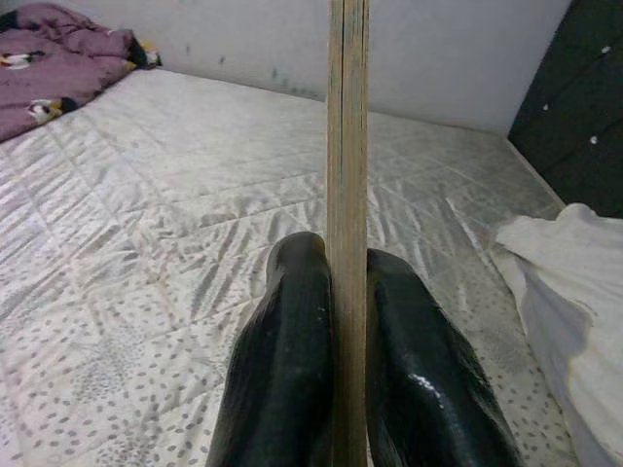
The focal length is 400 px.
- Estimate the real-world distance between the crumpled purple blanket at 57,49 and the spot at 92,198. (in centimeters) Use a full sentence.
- The spot at 92,198 lies at a distance from the crumpled purple blanket at 57,49 of about 82.4 centimetres.
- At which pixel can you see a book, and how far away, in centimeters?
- I can't see the book here.
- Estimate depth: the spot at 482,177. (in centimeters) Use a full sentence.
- Relative to the camera, the spot at 482,177 sits at a depth of 110.7 centimetres.
